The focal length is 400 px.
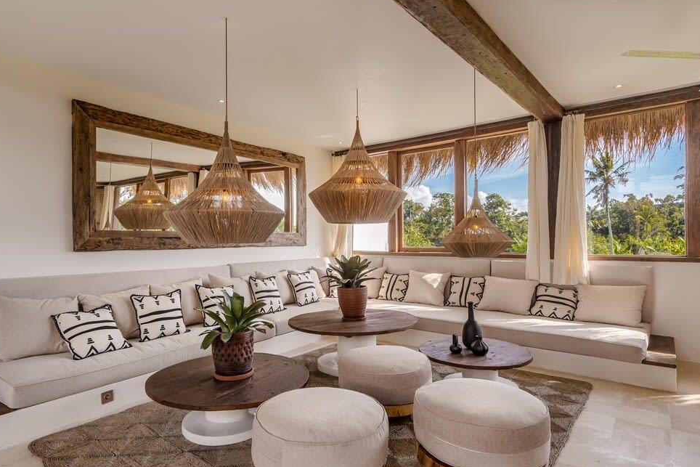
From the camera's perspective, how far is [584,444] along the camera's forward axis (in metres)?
2.54

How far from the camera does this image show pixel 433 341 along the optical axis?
10.9 ft

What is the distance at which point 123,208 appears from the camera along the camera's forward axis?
3.80 m

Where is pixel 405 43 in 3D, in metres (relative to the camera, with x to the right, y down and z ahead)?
(0.40, -1.39, 2.99)

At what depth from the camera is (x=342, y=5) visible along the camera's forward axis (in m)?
2.49

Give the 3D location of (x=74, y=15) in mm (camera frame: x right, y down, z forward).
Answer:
(-1762, -1390, 2514)

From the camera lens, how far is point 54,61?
3.17 m

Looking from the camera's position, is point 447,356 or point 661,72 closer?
point 447,356

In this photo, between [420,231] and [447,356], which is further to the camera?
[420,231]

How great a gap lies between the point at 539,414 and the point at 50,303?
3.36 m

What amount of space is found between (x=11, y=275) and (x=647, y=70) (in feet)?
18.2

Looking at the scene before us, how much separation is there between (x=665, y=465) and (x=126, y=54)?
4.47 meters

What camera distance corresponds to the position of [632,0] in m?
2.54

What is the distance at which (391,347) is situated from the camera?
3114mm

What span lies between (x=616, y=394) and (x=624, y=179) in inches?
95.0

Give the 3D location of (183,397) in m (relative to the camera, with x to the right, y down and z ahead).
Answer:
(-0.91, 0.89, 2.14)

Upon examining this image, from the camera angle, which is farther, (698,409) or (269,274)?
(269,274)

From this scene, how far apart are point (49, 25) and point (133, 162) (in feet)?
4.82

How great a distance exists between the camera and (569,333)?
12.3ft

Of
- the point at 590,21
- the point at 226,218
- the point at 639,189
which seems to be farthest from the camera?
the point at 639,189

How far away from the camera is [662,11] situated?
2.69 metres

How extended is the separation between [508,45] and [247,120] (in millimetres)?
3089

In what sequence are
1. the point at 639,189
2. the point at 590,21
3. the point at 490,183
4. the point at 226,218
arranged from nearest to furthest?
the point at 226,218, the point at 590,21, the point at 639,189, the point at 490,183
